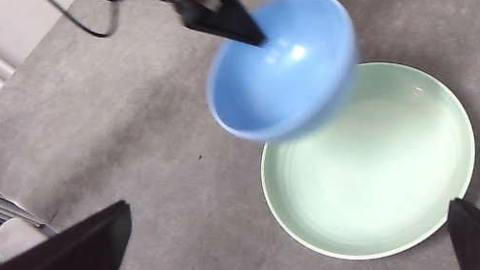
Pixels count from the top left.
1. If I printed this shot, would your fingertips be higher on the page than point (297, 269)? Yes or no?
yes
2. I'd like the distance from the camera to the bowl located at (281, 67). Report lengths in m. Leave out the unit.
0.416
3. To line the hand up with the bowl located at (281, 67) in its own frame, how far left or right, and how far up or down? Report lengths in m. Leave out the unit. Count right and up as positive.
[-0.007, -0.041]
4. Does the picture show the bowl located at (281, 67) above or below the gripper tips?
above
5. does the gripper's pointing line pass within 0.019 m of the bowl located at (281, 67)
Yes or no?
no
